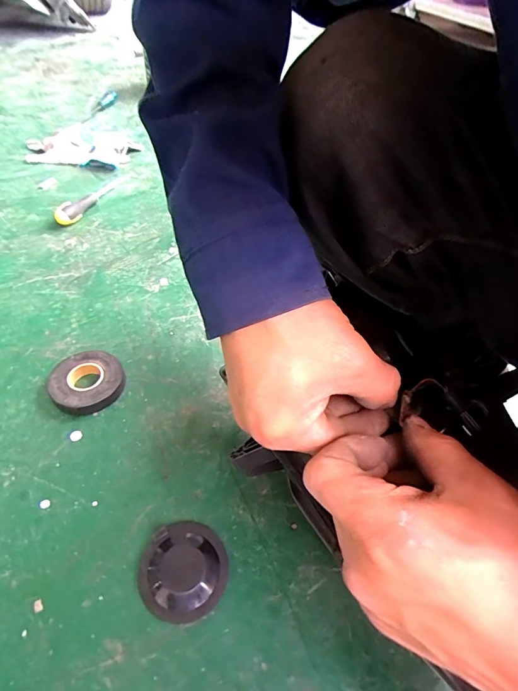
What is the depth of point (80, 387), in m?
0.486
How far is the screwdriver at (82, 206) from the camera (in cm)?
76.6
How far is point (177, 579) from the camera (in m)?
0.360
